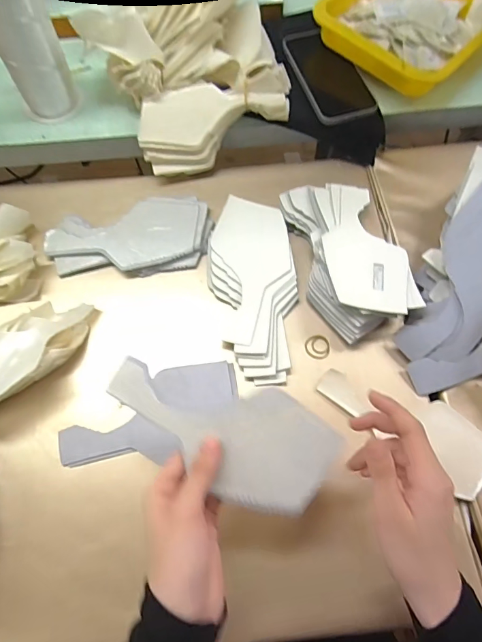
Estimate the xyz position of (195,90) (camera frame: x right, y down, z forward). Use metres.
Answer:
(-0.058, -0.292, 0.530)

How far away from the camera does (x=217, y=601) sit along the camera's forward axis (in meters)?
0.291

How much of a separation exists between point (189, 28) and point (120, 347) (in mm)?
399

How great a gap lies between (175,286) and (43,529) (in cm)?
28.1

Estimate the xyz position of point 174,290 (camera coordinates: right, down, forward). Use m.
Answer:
(-0.079, -0.037, 0.496)

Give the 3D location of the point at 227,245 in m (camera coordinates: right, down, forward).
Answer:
(-0.015, -0.088, 0.489)

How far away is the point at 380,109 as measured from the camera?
1.797ft

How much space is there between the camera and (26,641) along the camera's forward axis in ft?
1.253

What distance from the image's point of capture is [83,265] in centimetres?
49.4

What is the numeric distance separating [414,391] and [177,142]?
40.1cm

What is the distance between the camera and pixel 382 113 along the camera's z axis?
55.1cm

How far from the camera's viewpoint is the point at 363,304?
0.431 meters

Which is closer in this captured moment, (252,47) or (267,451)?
(267,451)

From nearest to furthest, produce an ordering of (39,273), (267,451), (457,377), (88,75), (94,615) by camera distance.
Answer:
1. (267,451)
2. (94,615)
3. (457,377)
4. (39,273)
5. (88,75)

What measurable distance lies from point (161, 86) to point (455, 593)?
589mm

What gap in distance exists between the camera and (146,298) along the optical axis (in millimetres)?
492

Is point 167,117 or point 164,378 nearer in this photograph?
point 164,378

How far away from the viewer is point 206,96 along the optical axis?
20.76 inches

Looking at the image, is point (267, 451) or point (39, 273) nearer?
point (267, 451)

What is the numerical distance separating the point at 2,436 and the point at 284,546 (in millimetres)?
302

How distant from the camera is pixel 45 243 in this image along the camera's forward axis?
1.629 ft

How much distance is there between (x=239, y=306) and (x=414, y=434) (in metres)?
0.232

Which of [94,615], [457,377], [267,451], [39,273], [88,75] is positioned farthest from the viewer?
[88,75]
